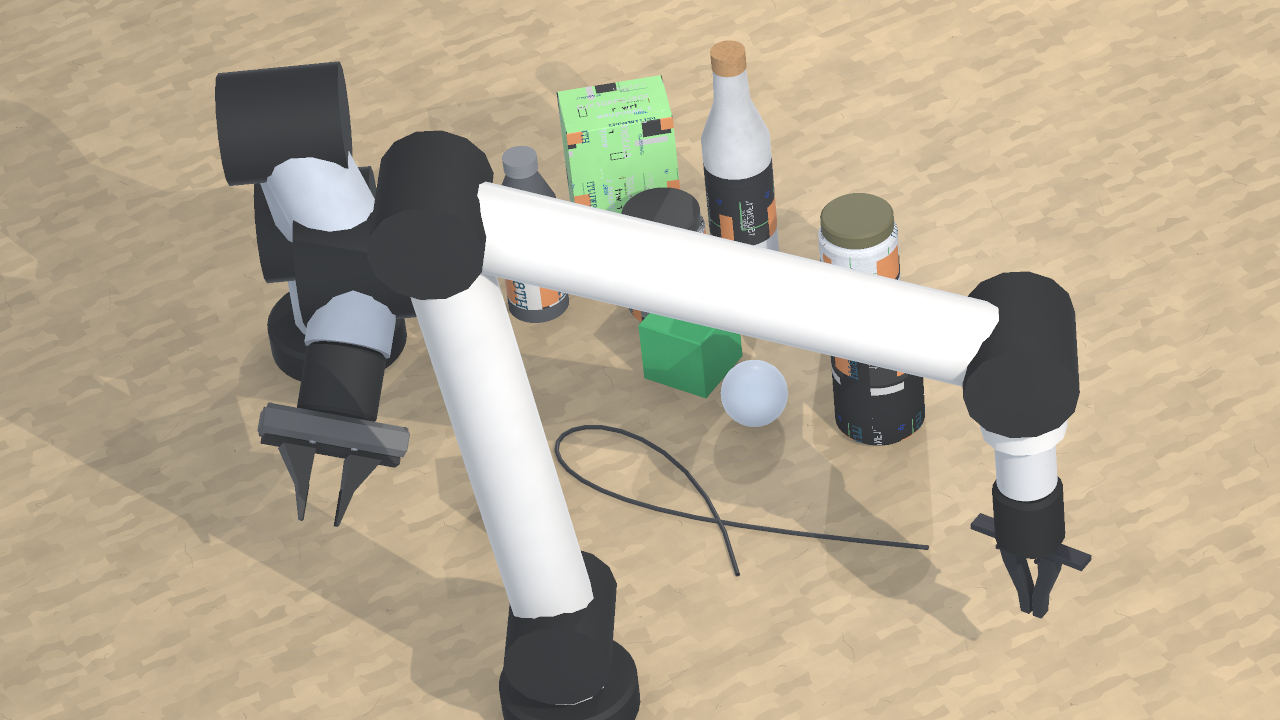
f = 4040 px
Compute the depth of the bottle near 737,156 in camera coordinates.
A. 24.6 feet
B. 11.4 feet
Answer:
B.
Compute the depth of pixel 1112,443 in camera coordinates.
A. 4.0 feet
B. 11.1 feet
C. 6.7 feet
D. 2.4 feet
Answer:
B.
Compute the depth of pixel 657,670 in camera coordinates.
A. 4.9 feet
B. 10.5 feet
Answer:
B.
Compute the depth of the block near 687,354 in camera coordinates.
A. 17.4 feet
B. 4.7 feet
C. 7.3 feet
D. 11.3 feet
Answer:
D.
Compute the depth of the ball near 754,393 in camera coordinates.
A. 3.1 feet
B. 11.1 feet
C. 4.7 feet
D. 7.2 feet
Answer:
B.
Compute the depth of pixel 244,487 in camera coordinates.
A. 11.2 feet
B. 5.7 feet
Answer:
A.
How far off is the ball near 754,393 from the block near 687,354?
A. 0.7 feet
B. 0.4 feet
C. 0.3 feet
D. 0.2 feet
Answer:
C.
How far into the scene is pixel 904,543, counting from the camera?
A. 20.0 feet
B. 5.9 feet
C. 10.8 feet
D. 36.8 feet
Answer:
C.
